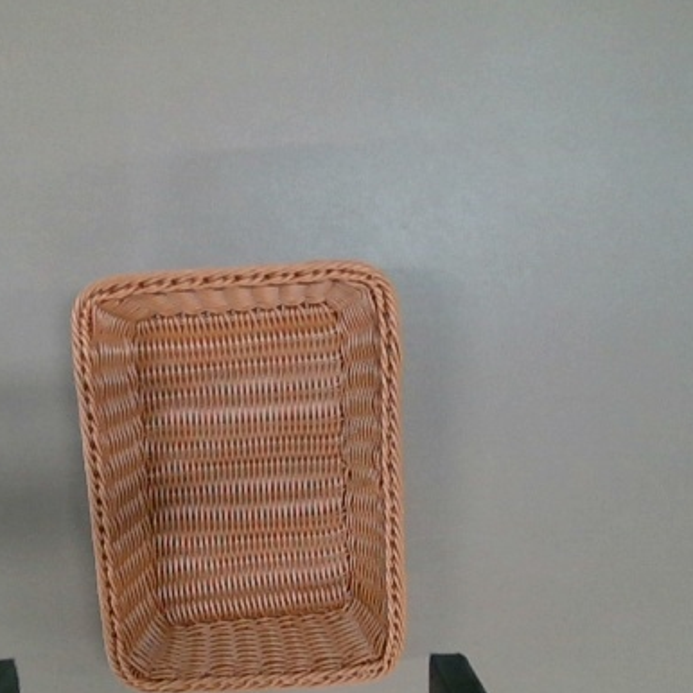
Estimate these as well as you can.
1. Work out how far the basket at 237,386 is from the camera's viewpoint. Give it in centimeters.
about 58.1 centimeters
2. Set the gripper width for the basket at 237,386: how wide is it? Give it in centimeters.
about 23.9 centimeters
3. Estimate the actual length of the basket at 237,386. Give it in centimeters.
about 33.9 centimeters
